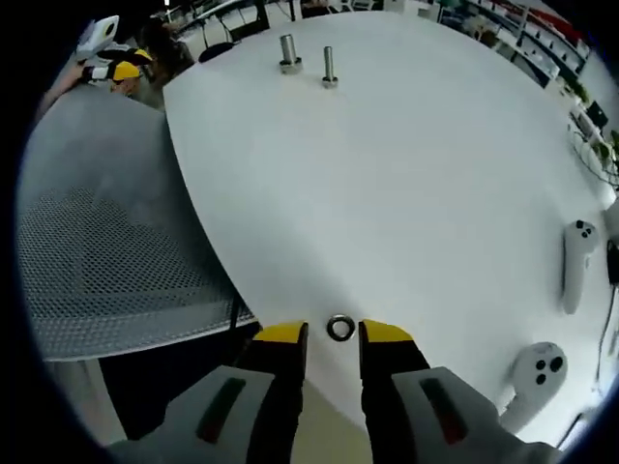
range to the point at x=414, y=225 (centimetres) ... 15
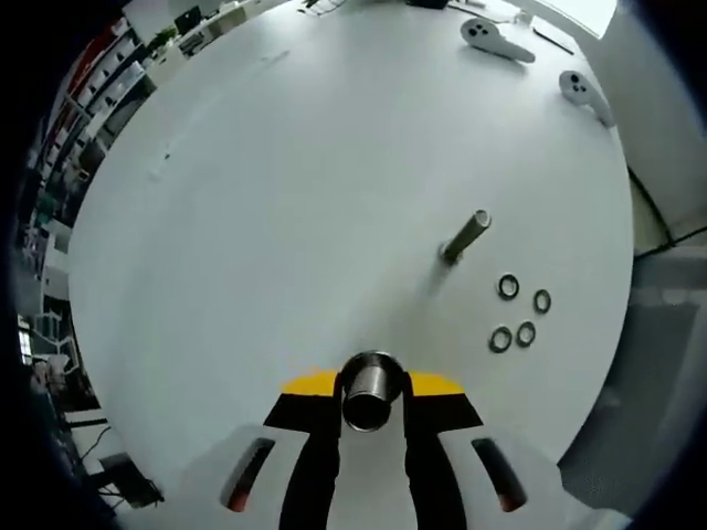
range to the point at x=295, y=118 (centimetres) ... 19
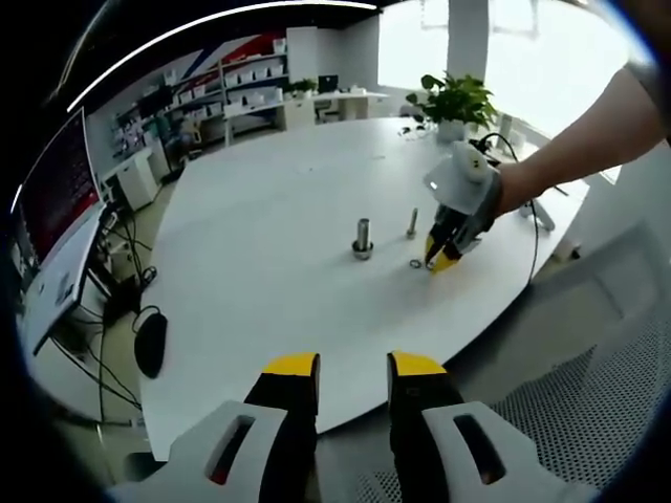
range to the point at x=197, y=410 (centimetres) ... 18
